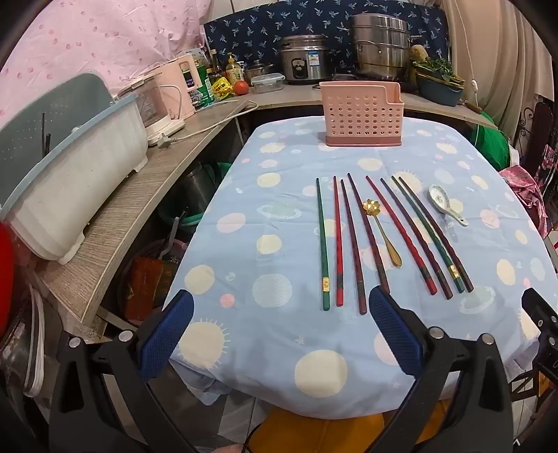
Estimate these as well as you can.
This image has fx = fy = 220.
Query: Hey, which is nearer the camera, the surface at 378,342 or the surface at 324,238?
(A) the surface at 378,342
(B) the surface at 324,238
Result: A
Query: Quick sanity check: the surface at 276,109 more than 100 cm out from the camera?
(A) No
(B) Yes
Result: A
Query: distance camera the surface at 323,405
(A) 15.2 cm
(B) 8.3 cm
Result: A
